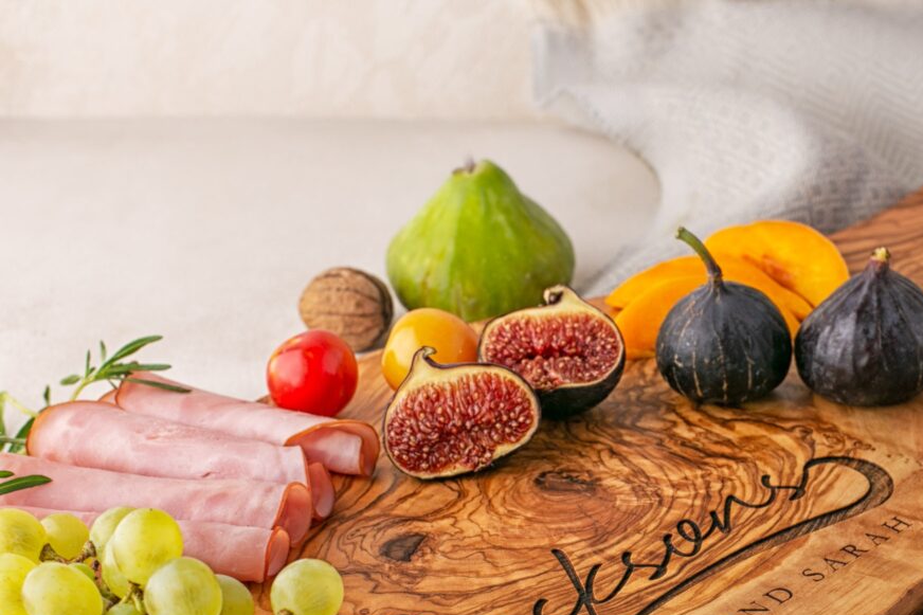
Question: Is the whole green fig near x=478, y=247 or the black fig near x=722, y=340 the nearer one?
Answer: The black fig.

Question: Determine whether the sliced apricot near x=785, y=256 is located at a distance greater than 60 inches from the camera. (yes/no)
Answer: No.

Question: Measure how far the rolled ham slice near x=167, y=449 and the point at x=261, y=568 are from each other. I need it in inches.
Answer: 2.4 inches.

